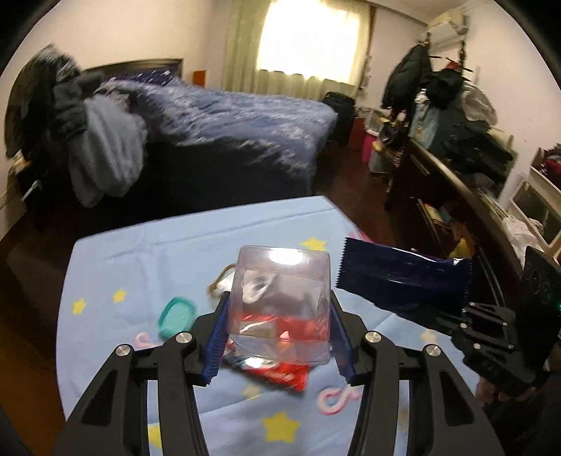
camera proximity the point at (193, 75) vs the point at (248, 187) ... The point at (248, 187)
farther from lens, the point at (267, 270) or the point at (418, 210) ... The point at (418, 210)
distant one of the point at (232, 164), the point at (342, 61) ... The point at (342, 61)
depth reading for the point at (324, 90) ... 2.447 m
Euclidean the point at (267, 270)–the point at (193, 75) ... 3.481 m
